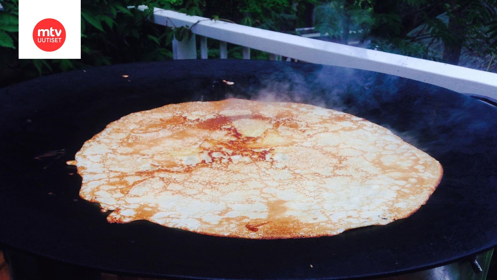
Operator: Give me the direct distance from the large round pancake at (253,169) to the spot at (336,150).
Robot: 9.8 centimetres
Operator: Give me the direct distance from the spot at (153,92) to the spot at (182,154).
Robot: 16.5 centimetres
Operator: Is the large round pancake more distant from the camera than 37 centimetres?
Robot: Yes
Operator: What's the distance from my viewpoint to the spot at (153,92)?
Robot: 79.2 centimetres
